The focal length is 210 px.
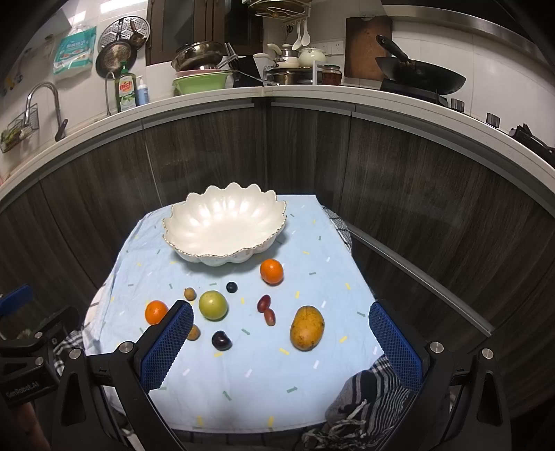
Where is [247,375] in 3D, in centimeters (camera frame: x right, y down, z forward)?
(-4.6, 19.1, 25.2)

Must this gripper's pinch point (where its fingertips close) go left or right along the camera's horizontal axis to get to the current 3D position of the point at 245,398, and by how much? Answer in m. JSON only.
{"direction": "left", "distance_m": 0.048}

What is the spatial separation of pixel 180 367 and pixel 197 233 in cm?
32.5

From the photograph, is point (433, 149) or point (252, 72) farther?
point (252, 72)

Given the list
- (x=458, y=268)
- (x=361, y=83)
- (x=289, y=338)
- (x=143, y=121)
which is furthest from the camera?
(x=361, y=83)

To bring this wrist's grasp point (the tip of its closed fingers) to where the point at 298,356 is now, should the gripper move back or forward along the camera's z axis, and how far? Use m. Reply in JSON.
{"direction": "forward", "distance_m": 0.147}

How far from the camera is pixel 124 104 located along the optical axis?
2.095 ft

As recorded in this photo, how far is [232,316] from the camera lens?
0.333 m

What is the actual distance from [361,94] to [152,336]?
1.740 feet

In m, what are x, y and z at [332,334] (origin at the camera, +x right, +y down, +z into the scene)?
(0.080, 0.149, 0.302)

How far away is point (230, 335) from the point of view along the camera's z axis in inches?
12.00

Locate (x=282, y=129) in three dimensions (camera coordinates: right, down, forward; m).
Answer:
(0.006, -0.379, 0.674)

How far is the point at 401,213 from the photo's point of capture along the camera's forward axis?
452 mm

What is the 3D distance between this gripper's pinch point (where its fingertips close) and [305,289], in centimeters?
25.5

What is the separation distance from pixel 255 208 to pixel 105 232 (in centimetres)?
52.8

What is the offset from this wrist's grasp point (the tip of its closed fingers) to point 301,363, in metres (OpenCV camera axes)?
(0.028, 0.141, 0.138)

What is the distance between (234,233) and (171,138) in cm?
38.5

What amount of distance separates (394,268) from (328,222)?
0.232 m

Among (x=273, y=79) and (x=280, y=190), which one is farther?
(x=273, y=79)

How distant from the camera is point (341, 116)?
469 millimetres

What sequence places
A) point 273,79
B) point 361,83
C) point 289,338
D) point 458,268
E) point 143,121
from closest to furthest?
point 289,338 < point 458,268 < point 143,121 < point 361,83 < point 273,79

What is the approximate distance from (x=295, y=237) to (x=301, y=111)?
15.38 inches

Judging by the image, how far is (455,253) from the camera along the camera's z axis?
14.11 inches

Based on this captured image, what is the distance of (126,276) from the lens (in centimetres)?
38.3

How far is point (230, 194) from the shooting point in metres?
0.563

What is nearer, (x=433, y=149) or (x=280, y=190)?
(x=433, y=149)

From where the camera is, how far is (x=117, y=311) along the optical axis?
1.025 ft
